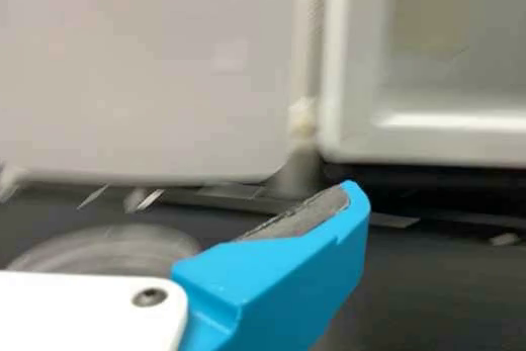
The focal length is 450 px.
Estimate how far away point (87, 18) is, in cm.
35.5
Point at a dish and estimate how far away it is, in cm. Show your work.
Location: (110, 247)
Edge pixels: (33, 246), (198, 251)
Size in pixels = √((198 − 33)² + (251 − 246)²) = 165 px
Real size ≈ 12.1 cm
Depth = focal length × real size / size in pixels = 450 × 12.1 / 165 = 33.0 cm
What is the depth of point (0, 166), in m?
0.401
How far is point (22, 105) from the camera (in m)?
0.380
